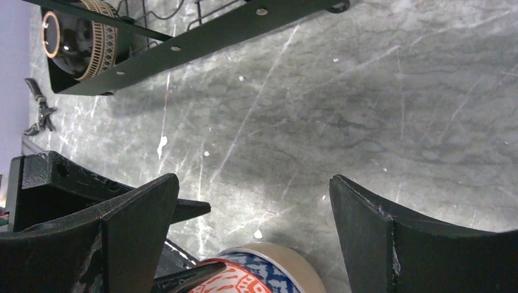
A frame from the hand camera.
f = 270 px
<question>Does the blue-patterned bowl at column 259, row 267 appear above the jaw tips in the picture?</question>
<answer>no</answer>
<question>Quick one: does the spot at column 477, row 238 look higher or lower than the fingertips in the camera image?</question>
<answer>lower</answer>
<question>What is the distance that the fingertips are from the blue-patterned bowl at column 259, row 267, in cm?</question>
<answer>7.8</answer>
